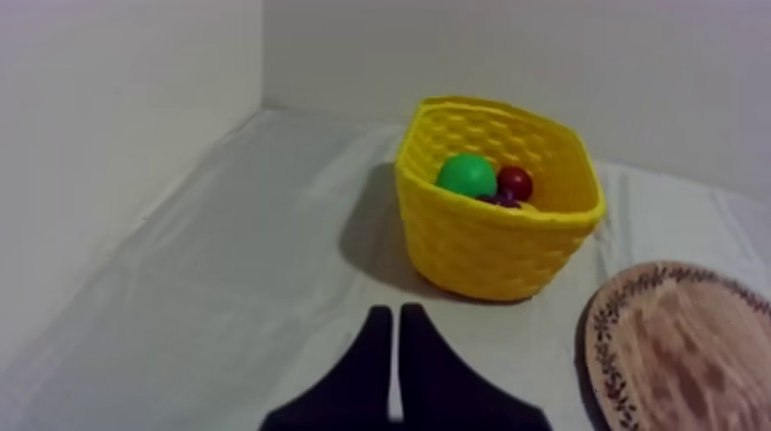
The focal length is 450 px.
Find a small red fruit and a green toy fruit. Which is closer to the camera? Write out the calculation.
Small red fruit: at (515, 181), depth ≈ 51.1 cm
Green toy fruit: at (467, 172), depth ≈ 45.6 cm
Comparison: 45.6 < 51.1
Answer: green toy fruit
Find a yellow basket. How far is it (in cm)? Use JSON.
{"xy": [488, 250], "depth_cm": 35.9}
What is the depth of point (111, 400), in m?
0.286
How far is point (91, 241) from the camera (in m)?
0.393
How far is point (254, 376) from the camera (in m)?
0.323
